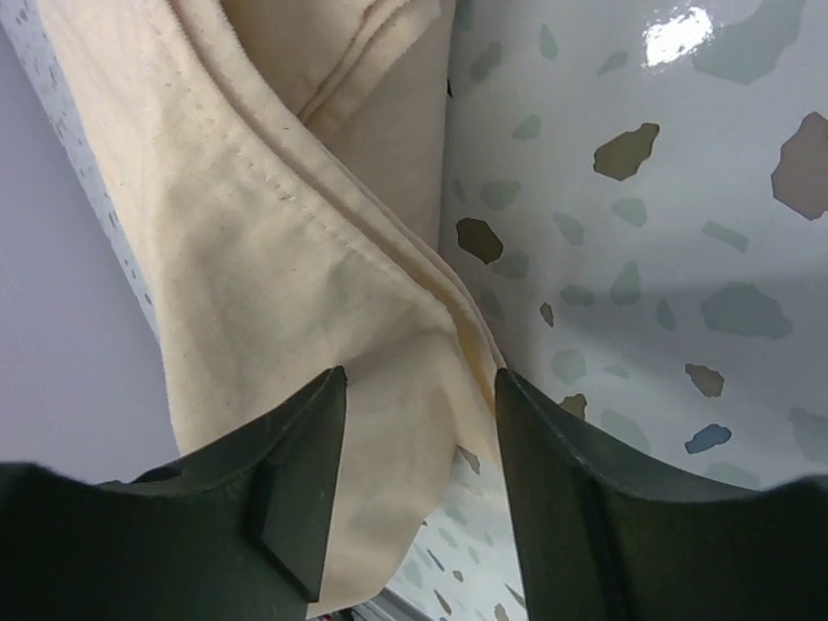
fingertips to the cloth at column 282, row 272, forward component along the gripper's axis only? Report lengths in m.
0.018 m
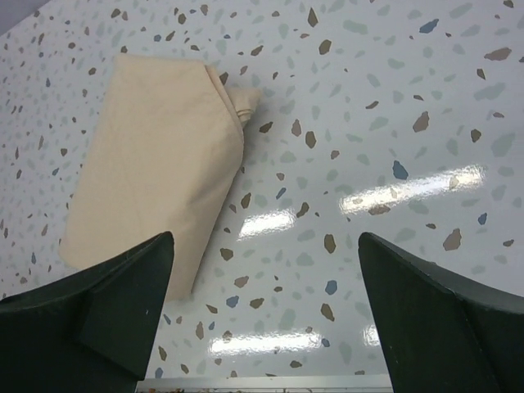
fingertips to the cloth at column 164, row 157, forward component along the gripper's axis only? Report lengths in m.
0.191 m
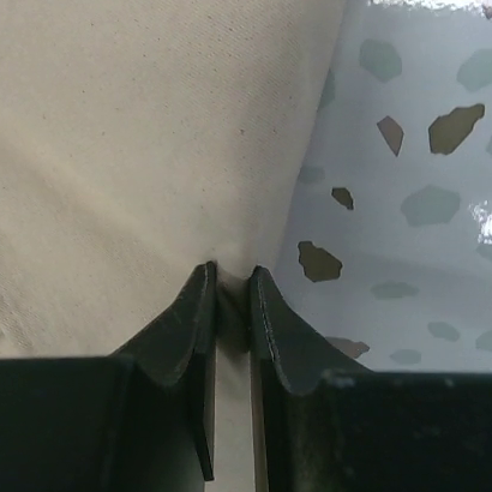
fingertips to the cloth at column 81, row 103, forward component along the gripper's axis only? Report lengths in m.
0.072 m
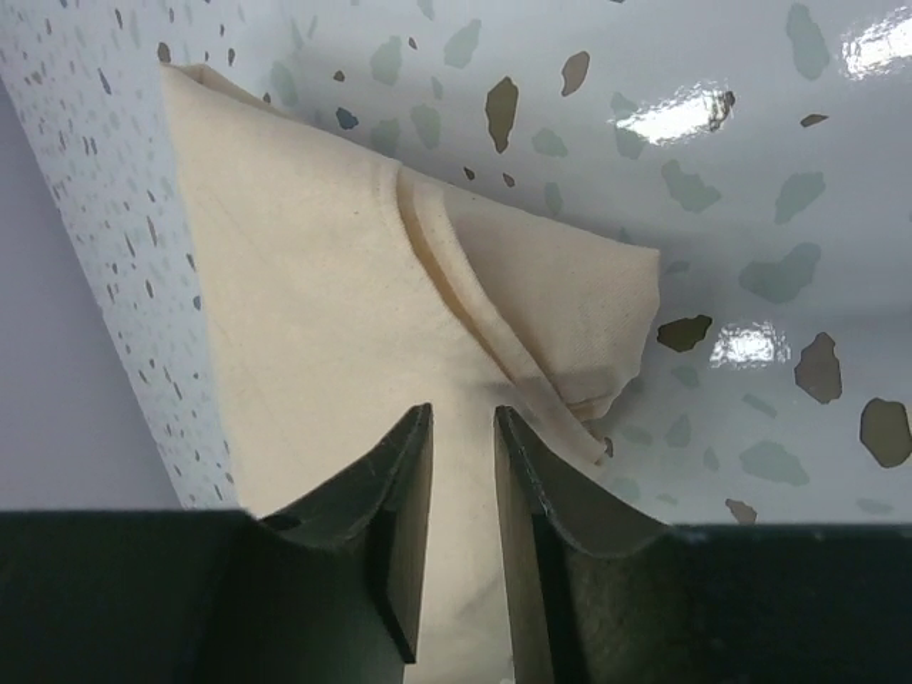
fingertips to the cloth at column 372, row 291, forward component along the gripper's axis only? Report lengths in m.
0.042 m
